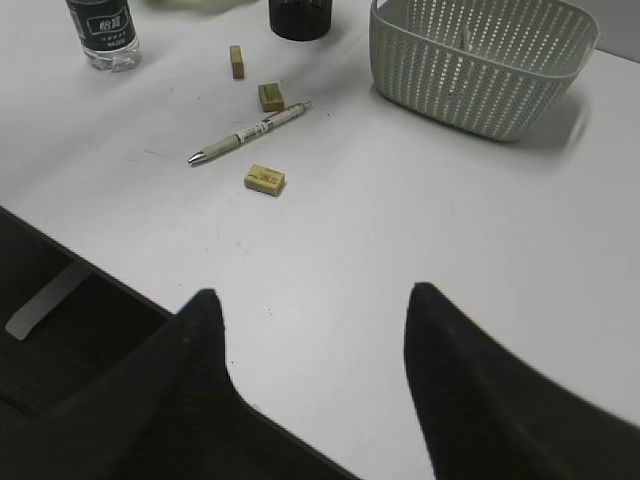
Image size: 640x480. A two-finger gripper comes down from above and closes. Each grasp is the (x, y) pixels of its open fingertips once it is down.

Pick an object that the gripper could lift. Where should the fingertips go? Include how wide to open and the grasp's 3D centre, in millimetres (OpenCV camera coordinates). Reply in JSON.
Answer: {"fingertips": [[222, 68], [252, 65]], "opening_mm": 33, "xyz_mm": [-95, -174, 553]}

